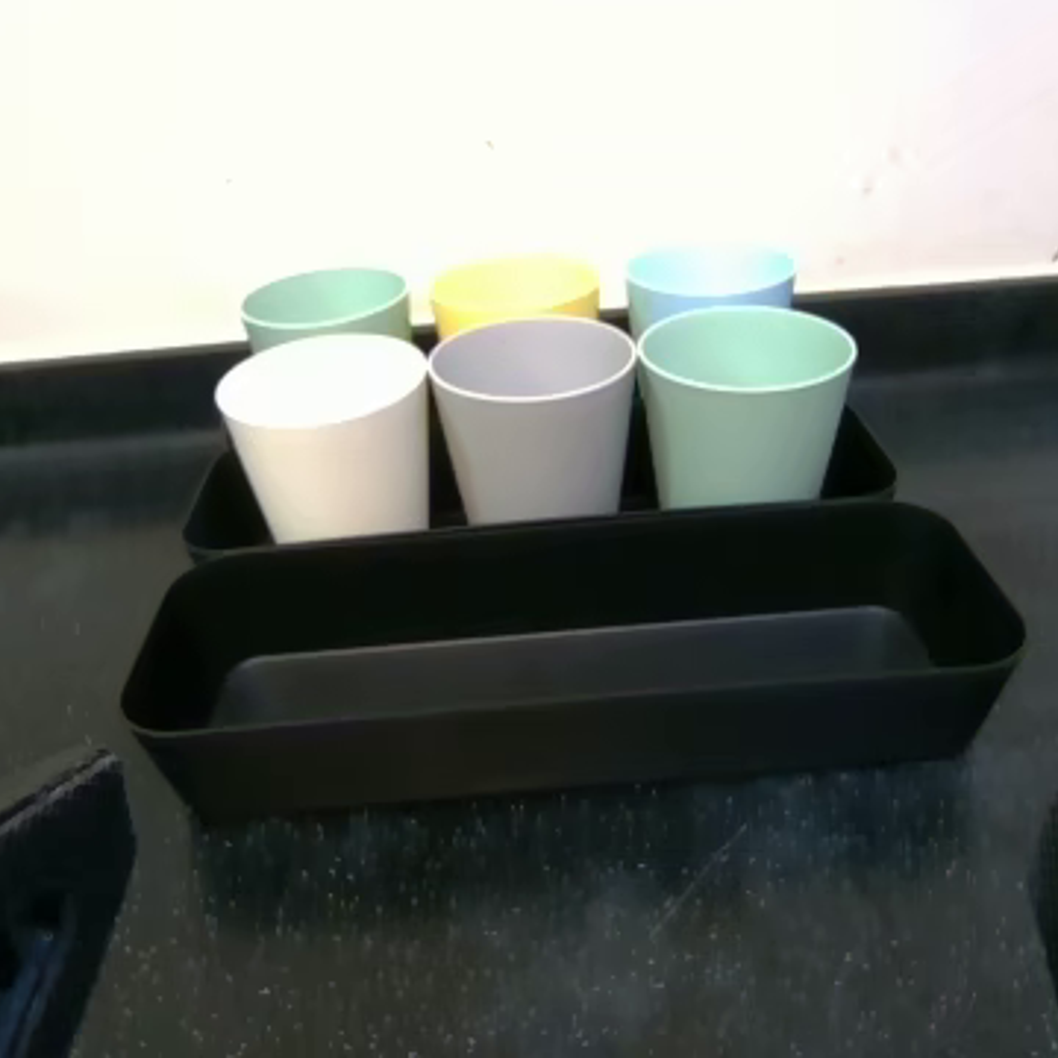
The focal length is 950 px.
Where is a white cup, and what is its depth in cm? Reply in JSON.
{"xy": [348, 377], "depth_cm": 39.6}
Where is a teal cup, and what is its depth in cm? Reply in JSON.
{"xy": [745, 365], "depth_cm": 41.6}
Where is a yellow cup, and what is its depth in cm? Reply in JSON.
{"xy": [509, 289], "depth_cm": 45.7}
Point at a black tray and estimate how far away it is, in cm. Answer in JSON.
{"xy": [412, 665], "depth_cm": 36.1}
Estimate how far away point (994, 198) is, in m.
0.539
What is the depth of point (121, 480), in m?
0.513
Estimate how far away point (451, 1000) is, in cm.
24.6
